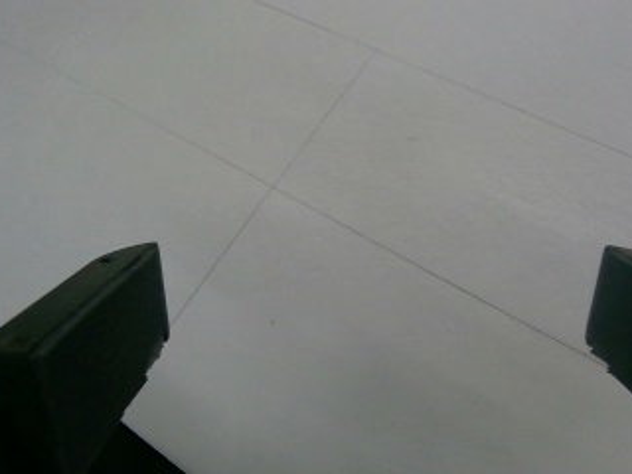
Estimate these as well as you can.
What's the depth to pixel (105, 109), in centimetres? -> 21.9
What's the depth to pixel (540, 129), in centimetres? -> 19.4
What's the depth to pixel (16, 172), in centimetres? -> 21.0
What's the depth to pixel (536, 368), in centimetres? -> 15.6
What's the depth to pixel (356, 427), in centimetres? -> 15.5
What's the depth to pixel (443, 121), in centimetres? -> 20.0
